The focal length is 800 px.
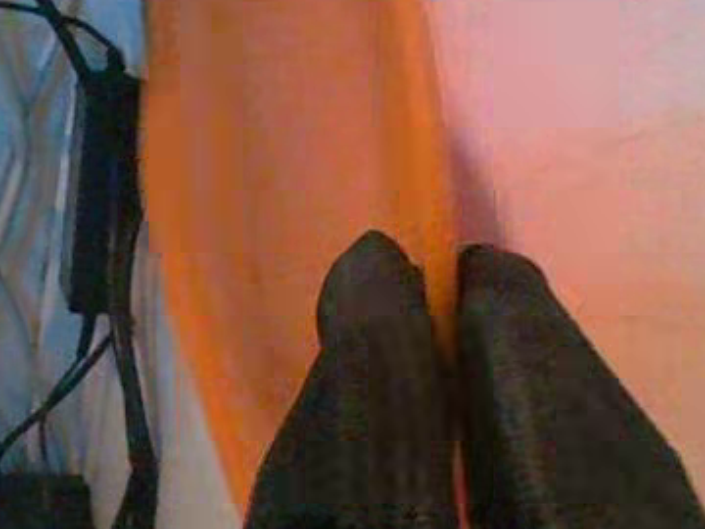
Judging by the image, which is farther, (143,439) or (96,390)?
(96,390)

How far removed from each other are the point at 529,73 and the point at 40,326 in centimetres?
43.4

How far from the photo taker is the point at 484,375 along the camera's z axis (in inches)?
2.81

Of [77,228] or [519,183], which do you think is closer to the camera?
[519,183]

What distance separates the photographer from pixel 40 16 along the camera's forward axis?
16.68 inches

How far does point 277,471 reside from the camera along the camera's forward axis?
0.065 meters

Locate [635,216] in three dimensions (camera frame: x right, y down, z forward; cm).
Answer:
(4.4, -0.7, 12.2)

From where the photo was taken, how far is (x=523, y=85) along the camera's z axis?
146mm

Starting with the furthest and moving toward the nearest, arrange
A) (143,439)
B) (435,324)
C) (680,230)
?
(143,439) → (680,230) → (435,324)

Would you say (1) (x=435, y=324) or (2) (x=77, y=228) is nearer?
(1) (x=435, y=324)

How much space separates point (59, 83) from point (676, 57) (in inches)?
15.63

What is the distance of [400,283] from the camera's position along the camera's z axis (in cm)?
8.3

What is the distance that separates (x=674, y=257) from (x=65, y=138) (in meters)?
0.410

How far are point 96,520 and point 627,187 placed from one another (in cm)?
44.1

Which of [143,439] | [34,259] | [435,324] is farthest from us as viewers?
[34,259]

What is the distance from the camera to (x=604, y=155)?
0.128m

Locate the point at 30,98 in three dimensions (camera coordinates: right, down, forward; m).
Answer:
(-0.179, -0.092, 0.443)

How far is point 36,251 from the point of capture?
0.482 m

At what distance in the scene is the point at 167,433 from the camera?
14.53 inches

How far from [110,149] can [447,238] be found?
0.342 m

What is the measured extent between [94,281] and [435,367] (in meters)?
0.394

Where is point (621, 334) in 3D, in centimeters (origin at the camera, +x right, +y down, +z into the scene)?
(4.2, 1.1, 12.4)

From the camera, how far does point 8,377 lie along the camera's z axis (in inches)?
20.15
